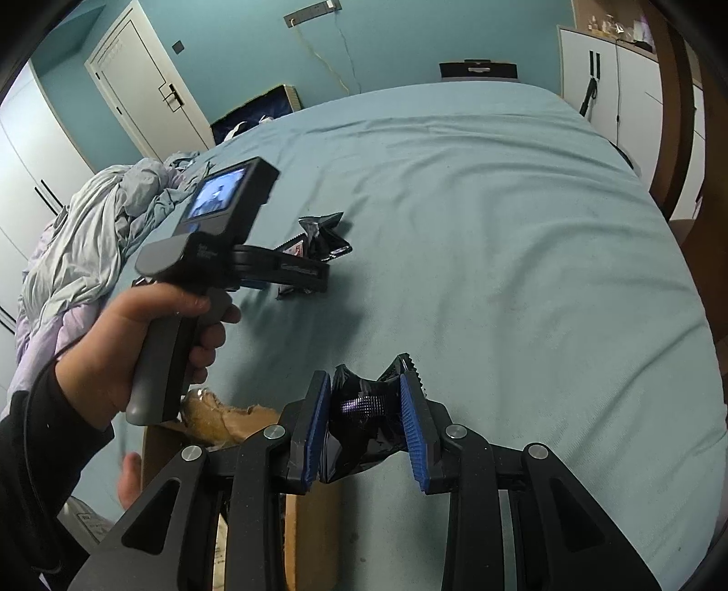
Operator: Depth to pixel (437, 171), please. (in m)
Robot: Roughly 0.358 m from the viewpoint.
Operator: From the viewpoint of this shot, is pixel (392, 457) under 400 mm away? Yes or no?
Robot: Yes
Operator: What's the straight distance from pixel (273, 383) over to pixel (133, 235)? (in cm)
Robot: Somewhere around 69.5 cm.
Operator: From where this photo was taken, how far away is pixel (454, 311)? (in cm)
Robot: Roughly 24.5 cm.
